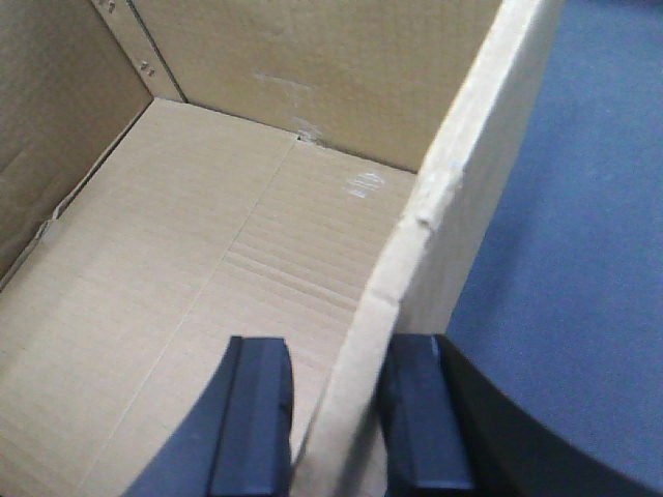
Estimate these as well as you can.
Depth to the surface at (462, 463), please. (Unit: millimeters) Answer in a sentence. The distance between the lens and the surface at (462, 463) is 74 millimeters.
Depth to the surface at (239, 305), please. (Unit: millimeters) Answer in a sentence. The distance between the lens and the surface at (239, 305) is 320 millimeters.
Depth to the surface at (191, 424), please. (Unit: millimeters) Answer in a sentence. The distance between the lens and the surface at (191, 424) is 80 millimeters.
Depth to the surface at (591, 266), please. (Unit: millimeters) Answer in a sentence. The distance between the lens and the surface at (591, 266) is 470 millimeters.
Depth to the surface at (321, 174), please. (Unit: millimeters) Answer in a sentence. The distance between the lens and the surface at (321, 174) is 360 millimeters.
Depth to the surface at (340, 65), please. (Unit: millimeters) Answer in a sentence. The distance between the lens and the surface at (340, 65) is 294 millimeters.
